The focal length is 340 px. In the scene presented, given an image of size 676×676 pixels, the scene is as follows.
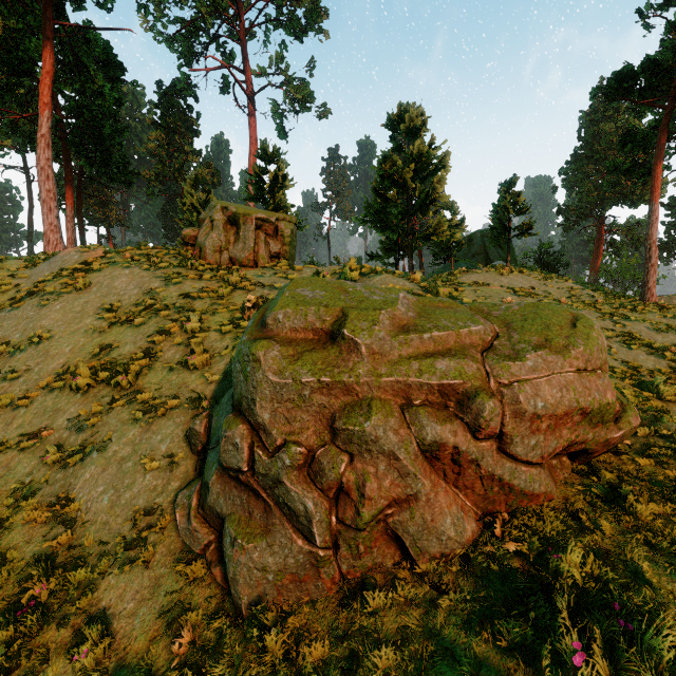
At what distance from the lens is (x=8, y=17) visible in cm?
2153

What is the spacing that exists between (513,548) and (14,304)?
14166 mm

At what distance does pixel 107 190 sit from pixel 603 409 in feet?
266

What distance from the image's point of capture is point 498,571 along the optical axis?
12.0ft

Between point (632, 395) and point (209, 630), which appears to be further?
point (632, 395)

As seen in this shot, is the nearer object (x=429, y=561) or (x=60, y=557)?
(x=429, y=561)

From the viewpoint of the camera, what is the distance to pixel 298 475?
373cm

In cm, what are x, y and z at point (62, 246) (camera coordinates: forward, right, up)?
(1920, -1563, 519)

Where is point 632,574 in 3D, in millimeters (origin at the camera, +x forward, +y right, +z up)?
(3391, 2951, -2368)

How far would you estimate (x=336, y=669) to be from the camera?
3.43 meters

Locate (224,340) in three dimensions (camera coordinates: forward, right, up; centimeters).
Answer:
(823, -277, -6)

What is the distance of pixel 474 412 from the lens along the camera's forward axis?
3709 mm

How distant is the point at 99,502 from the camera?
5.56m

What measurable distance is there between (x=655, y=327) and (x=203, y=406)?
16.7 m

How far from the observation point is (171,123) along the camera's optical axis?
46656mm

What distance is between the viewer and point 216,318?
9195 mm

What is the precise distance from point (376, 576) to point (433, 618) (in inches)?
28.7

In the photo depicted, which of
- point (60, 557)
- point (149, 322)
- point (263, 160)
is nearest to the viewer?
point (60, 557)

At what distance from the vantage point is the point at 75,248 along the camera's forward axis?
1345 cm

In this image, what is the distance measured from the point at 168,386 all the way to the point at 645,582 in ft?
25.8

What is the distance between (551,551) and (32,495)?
26.4 feet

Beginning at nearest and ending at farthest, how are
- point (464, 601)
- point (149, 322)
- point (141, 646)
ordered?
point (464, 601) < point (141, 646) < point (149, 322)

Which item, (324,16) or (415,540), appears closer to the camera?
(415,540)
